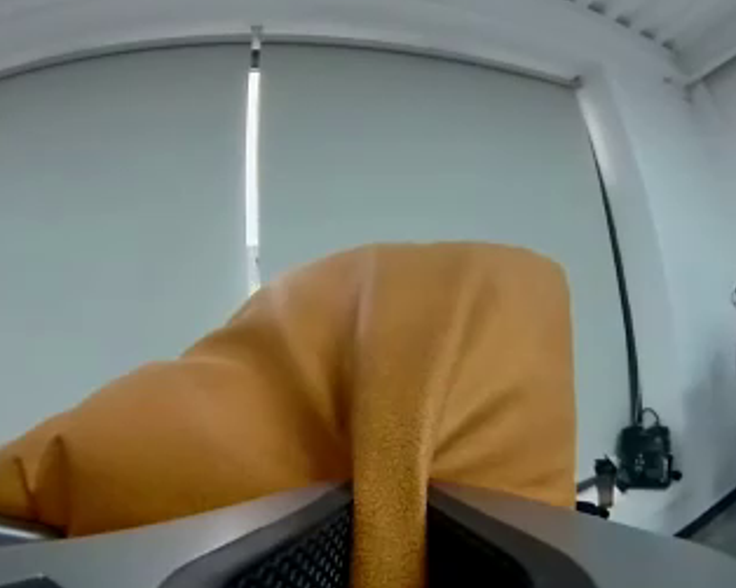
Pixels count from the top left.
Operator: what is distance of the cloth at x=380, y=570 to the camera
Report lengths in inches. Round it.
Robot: About 3 inches from the camera.
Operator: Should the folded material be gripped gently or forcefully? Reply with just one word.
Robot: Gently
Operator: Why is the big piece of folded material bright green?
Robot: It isn't green; it's an orange-tan colour.
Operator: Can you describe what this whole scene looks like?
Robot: A large piece of soft, folded material fills the lower part of the view, with a strip of it hanging down in front between dark textured pads. Behind it are two wide, pale grey panels that look like blinds, with a bright gap between them. White walls surround them, and some black equipment sits on the right.
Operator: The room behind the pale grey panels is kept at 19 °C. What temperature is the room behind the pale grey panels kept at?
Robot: It is kept at 19 °C.
